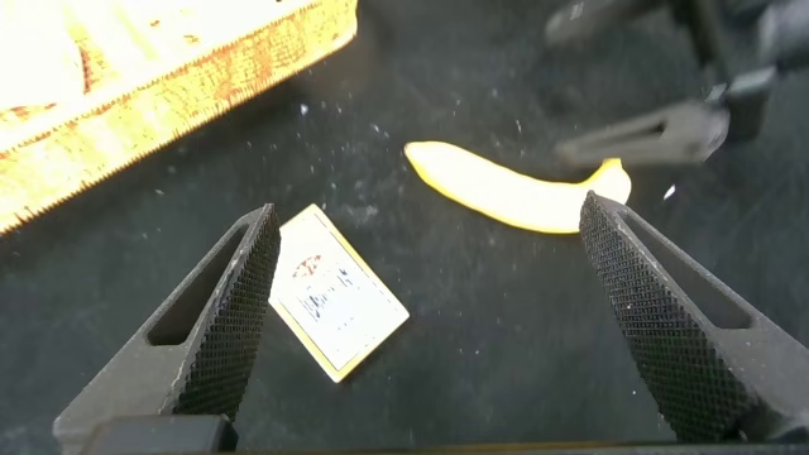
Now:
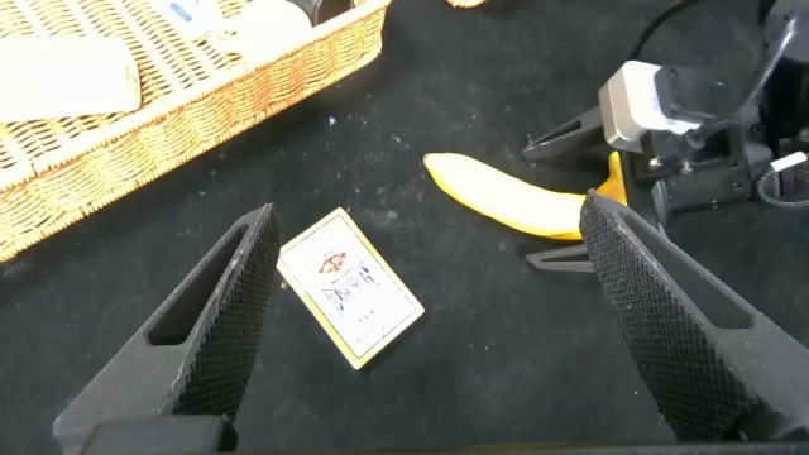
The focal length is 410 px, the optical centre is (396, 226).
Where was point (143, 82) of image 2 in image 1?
[87, 68]
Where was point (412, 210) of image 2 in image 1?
[394, 205]
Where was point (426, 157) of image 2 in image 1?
[408, 147]
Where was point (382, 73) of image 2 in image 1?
[357, 57]
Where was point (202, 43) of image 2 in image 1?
[155, 23]
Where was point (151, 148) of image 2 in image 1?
[95, 142]
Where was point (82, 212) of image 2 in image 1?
[19, 218]
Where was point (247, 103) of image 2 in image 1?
[206, 89]
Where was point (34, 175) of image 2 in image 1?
out of view
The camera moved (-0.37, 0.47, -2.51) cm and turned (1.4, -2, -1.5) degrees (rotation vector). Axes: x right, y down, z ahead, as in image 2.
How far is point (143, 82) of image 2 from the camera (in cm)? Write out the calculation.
In image 1: (87, 68)
Lens distortion: small
With the camera's turn undone = (87, 68) rotated by (-1.4, 2, 1.5) degrees = (115, 76)
Shift in x = 115 − 143 = -28 px
Pixels from centre = 115 − 396 = -281 px
Depth = (focal length × move right − pixels from centre × move ahead) ÷ shift = (410 × (-0.37) − (-281) × (-2.51)) ÷ (-28) = (-151.7 − 705.31) ÷ (-28) = -857.01 ÷ (-28) = 30.6 cm
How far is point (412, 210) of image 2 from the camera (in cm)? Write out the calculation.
In image 1: (394, 205)
Lens distortion: small
With the camera's turn undone = (394, 205) rotated by (-1.4, 2, 1.5) degrees = (409, 215)
Shift in y = 215 − 210 = 5 px, too small to triangulate
Depth by eye ≈ 32.3 cm
